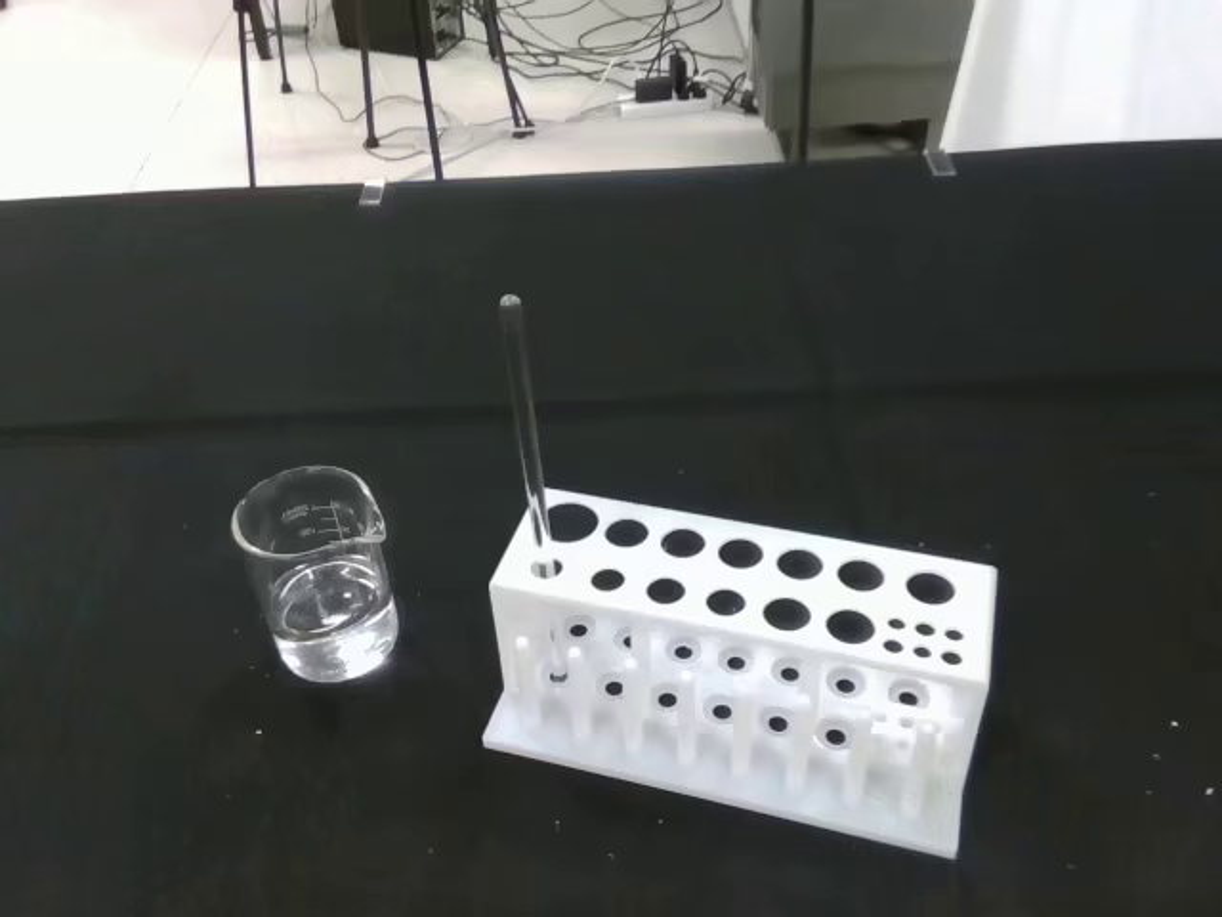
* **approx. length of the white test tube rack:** 226 millimeters.
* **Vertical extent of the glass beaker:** 98 millimeters.
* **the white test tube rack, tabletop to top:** 89 millimeters.
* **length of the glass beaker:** 115 millimeters.
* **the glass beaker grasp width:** 62 millimeters.
